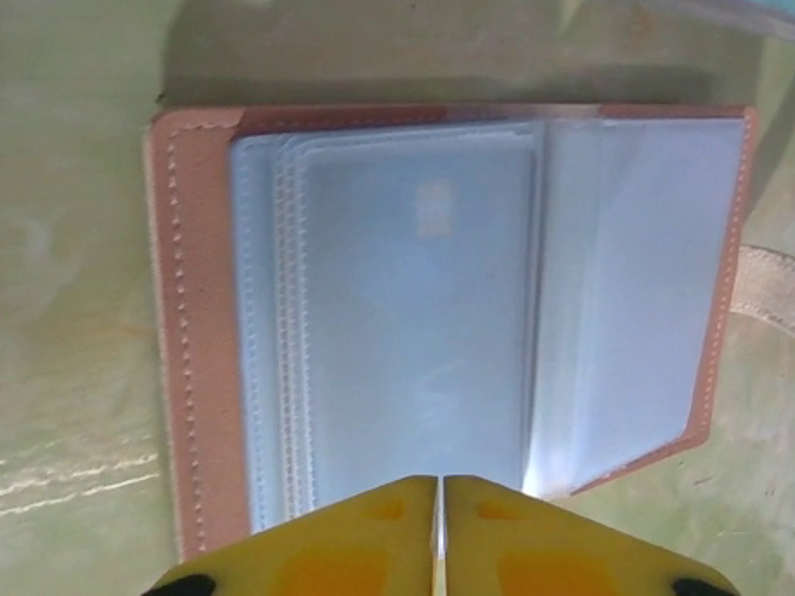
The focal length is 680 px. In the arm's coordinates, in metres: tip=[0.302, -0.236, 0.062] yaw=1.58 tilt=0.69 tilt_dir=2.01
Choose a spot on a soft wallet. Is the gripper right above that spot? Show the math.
Soft wallet: pixel (480, 290)
Spot straight below the gripper: (317, 376)
Error right in the image ≈ 0.035 m
Error up in the image ≈ 0.011 m
Image right, in the arm's axes = (cos(yaw), sin(yaw)) = (cos(1.58), sin(1.58)) = (-0.009, 1.000)
Image up, in the arm's axes = (-sin(yaw), cos(yaw)) = (-1.000, -0.009)
Move = error right × image right + error up × image up = 0.035 × (-0.009, 1.000) + 0.011 × (-1.000, -0.009) = (-0.011, 0.035) m
Goal = tip + move = (0.302, -0.236) + (-0.011, 0.035) = (0.291, -0.201) m
Length of the move = √((-0.011)² + 0.035²) = 0.037 m
Lined up (within 0.02 m)? 0.037 ≥ 0.02, so no
